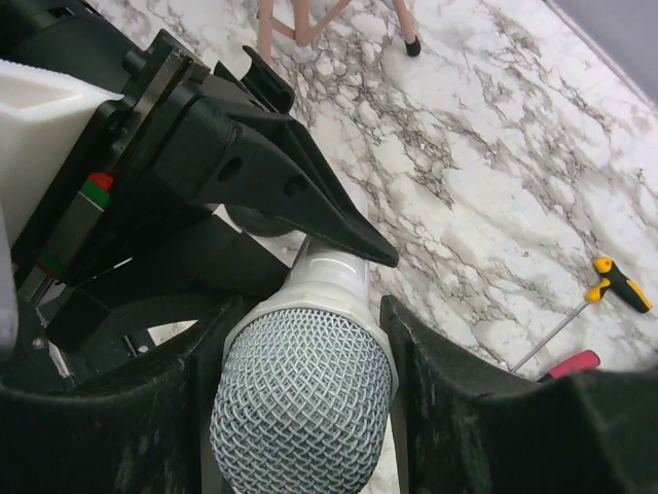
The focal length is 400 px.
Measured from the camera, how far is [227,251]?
0.554ft

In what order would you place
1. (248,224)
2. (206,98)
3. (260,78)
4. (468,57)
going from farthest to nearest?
(468,57), (248,224), (260,78), (206,98)

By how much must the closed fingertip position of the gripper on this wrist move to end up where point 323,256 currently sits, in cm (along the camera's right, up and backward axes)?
(0.3, 1.7, -0.1)

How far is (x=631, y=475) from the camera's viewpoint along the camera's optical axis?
0.029m

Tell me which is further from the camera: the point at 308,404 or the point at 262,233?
the point at 262,233

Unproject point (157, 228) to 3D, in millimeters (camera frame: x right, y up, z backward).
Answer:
(-58, 7, -134)

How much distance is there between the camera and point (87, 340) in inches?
4.16

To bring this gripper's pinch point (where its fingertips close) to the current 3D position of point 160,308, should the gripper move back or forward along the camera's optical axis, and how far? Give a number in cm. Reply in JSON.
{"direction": "back", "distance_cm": 2.4}

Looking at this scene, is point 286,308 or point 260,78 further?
point 260,78

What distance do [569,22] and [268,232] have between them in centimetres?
54.0

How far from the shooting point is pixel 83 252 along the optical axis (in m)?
0.100

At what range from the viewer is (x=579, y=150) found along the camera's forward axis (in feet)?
1.728

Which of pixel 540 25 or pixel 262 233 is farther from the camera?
pixel 540 25

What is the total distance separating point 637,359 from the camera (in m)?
0.453

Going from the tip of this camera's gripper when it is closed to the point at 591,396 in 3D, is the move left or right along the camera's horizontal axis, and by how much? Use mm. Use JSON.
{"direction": "right", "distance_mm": 27}

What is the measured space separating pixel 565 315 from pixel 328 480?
0.466 meters

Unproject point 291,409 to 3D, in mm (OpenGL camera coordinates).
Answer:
(-9, -35, -88)

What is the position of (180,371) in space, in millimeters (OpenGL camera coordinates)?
(-31, -25, -81)

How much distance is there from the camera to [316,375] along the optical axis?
92 millimetres

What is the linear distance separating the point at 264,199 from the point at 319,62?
0.495m

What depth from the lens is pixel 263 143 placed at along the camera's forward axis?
101 millimetres

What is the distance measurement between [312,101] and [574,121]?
13.96 inches

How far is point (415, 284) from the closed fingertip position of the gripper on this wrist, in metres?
0.337

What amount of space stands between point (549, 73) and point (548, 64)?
1.6 cm

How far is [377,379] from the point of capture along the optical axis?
10.0 centimetres

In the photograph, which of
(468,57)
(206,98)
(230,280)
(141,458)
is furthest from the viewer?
(468,57)

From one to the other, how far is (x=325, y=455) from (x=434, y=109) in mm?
525
